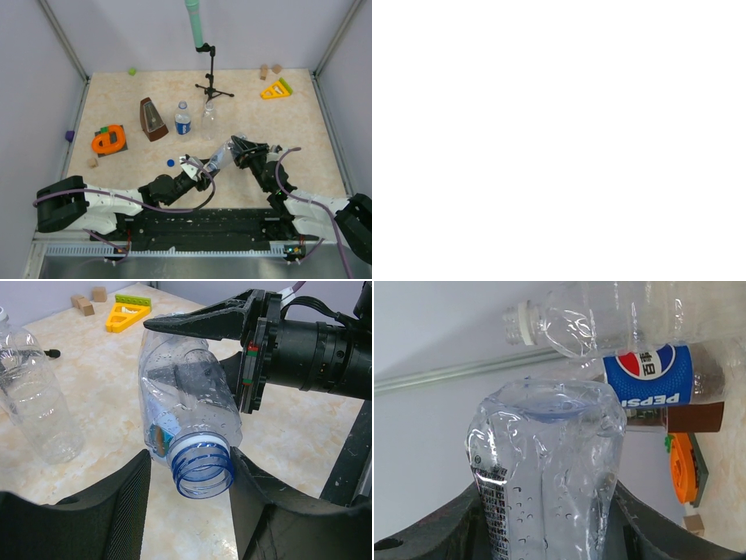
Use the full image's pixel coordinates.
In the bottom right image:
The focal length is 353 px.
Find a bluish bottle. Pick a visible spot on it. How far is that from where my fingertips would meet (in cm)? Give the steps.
Where the fingertips would meet: at (551, 472), depth ≈ 14.9 cm
Bluish bottle: at (549, 462), depth ≈ 9.7 cm
Ahead = object depth − fingertip depth = 9.7 − 14.9 = -5.2 cm
Right of the fingertips ≈ 0.1 cm
Down from the fingertips ≈ -1.0 cm
Total distance = √(ahead² + right² + down²) = √((-5.2)² + 0.1² + (-1.0)²) = 5.3 cm
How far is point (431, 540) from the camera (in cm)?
7.3
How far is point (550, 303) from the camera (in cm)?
23.9
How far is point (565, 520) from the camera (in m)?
0.10
